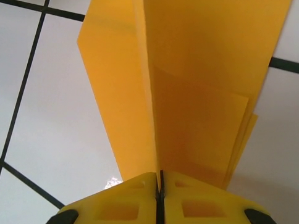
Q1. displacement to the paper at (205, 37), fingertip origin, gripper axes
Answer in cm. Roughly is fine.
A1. Right: 2 cm, up: 5 cm, forward: 3 cm.

